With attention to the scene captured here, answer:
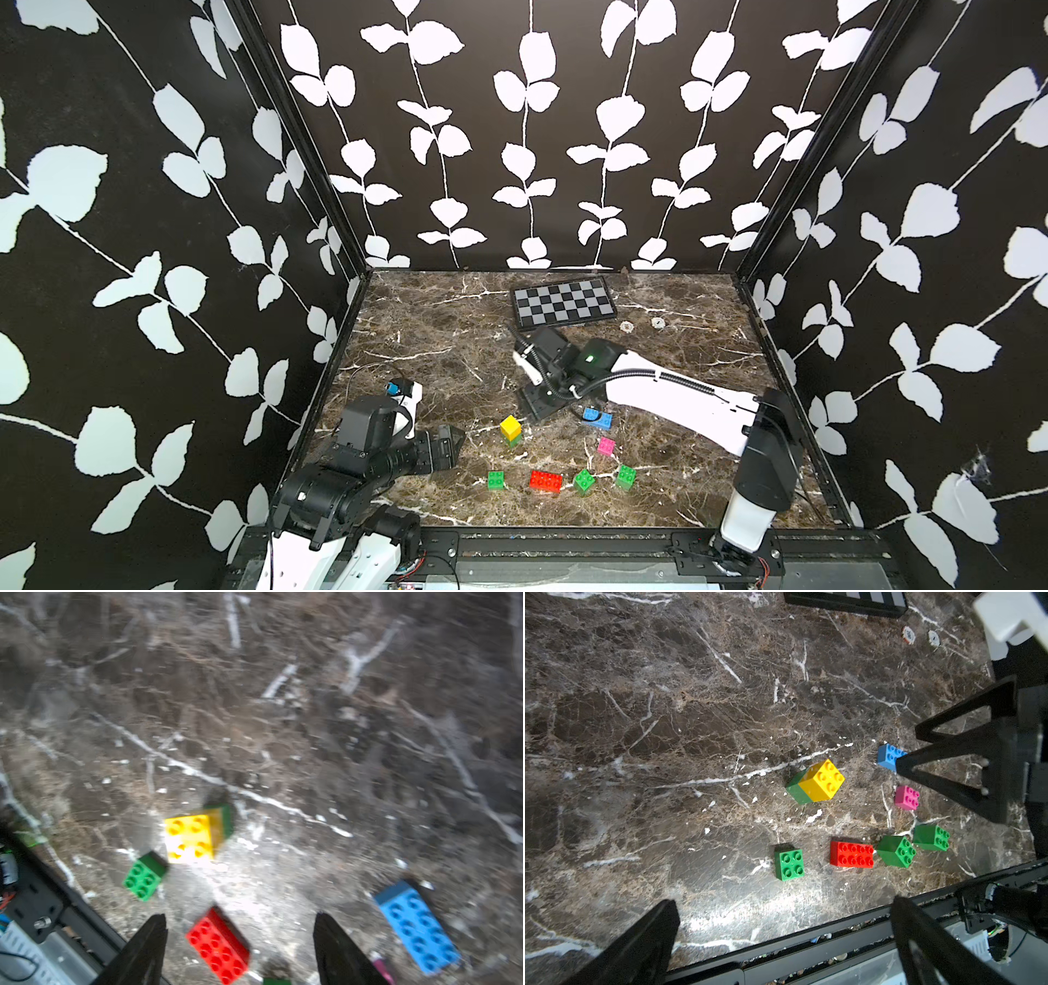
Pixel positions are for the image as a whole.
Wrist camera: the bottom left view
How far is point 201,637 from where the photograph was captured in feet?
0.756

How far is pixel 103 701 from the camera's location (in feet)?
0.788

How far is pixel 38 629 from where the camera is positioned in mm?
243

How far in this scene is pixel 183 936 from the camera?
0.244 m

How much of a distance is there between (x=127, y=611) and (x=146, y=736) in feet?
0.409

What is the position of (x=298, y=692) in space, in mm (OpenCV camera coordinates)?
(34, -85, 226)

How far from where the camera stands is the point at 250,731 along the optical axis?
230 mm

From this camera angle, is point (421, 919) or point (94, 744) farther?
point (94, 744)

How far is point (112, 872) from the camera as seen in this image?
0.811 ft

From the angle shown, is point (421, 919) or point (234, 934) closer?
point (421, 919)

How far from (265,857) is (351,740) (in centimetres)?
13.4

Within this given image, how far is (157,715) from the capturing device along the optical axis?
0.775 ft

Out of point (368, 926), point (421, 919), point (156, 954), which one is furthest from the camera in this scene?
point (368, 926)

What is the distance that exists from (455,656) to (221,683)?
0.205 m

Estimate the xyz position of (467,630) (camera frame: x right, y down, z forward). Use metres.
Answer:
(0.171, -0.124, 0.215)

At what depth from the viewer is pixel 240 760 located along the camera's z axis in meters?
0.232

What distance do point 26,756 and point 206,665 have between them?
24.4cm
